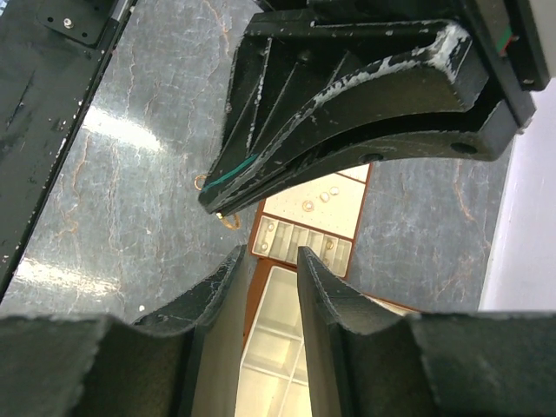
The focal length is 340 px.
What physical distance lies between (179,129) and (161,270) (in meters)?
0.193

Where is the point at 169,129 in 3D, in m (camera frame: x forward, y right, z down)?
(0.463, -0.146, -0.110)

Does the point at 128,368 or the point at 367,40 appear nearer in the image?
the point at 128,368

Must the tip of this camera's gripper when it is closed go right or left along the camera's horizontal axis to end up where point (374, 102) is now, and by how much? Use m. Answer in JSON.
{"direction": "right", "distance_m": 0.030}

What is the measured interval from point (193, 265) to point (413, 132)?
399 millimetres

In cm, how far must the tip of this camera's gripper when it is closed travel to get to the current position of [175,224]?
33.6

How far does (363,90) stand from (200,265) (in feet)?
1.337

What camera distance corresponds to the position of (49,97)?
418mm

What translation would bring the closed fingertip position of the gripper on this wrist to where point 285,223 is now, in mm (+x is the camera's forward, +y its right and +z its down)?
(335, 14, 0)

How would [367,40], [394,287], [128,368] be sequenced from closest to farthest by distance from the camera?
[128,368], [367,40], [394,287]

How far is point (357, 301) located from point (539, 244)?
657 mm

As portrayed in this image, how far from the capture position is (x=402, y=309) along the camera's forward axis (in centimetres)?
45.1

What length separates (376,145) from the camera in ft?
0.397

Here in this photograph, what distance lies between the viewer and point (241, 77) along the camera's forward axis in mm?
148

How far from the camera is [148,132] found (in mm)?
455

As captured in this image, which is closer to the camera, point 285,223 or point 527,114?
point 527,114

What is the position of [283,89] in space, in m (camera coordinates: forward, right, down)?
(0.136, 0.003, -0.048)

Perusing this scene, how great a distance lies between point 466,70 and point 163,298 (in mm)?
441

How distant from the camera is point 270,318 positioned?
19.00 inches

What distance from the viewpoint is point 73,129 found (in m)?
0.427

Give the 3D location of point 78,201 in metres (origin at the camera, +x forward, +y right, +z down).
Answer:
(0.423, -0.248, -0.010)

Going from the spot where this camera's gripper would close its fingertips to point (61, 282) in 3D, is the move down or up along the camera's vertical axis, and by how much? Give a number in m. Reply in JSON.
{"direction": "down", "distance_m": 0.069}

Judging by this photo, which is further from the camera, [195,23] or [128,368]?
[195,23]

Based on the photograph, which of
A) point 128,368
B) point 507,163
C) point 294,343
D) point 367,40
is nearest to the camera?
point 128,368

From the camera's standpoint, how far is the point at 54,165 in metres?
0.416

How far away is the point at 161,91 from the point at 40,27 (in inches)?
6.20

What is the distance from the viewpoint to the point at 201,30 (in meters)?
0.486
